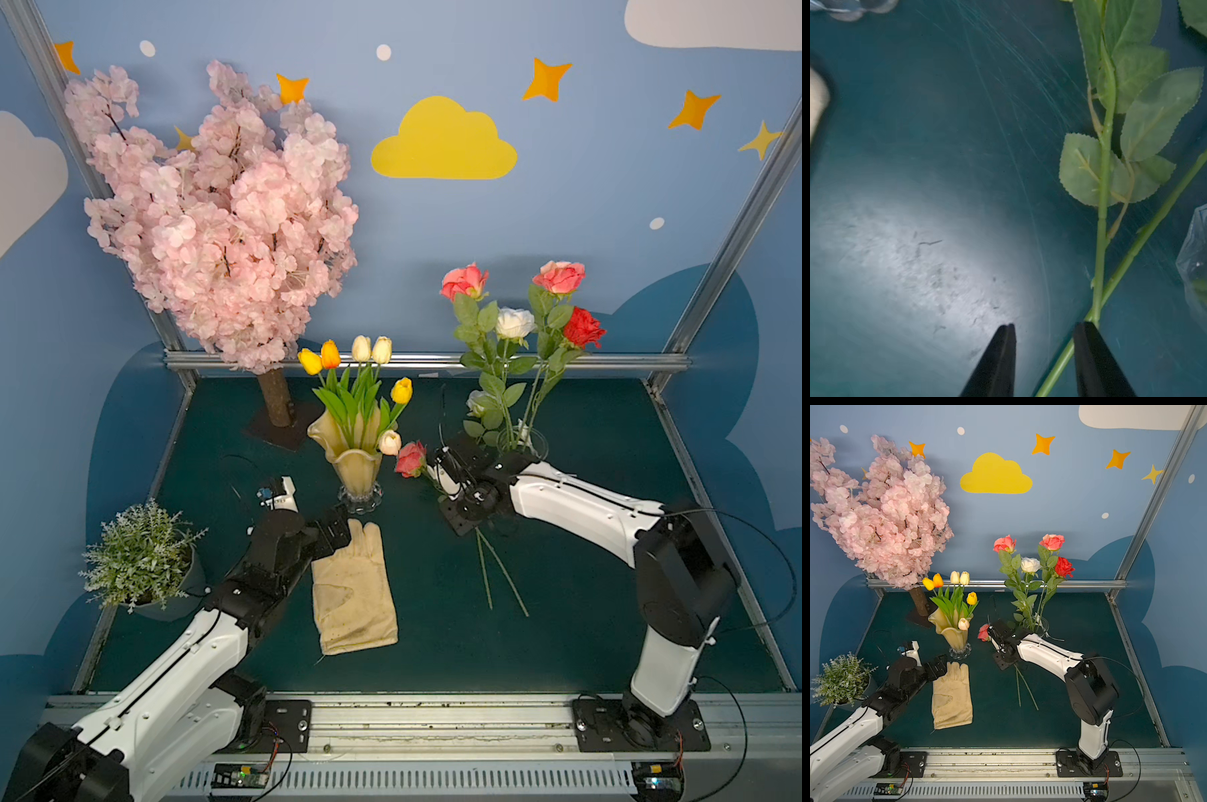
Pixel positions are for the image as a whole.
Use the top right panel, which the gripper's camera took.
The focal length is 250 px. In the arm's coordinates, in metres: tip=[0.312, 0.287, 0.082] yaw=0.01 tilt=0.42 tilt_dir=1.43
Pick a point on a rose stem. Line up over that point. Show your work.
Rose stem: at (1169, 203)
Where the gripper would land: (1034, 277)
Gap right in the picture ≈ 0.088 m
Gap up in the picture ≈ 0.046 m
Picture right, in the arm's axes = (cos(yaw), sin(yaw)) = (cos(0.01), sin(0.01)) = (1.000, 0.010)
Picture up, in the arm's axes = (-sin(yaw), cos(yaw)) = (-0.010, 1.000)
Move = gap right × picture right + gap up × picture up = 0.088 × (1.000, 0.010) + 0.046 × (-0.010, 1.000) = (0.088, 0.047) m
Goal = tip + move = (0.312, 0.287) + (0.088, 0.047) = (0.400, 0.334) m
Distance to move = √(0.088² + 0.047²) = 0.100 m
Lined up to begin with (within 0.02 m)? 0.100 ≥ 0.02, so no
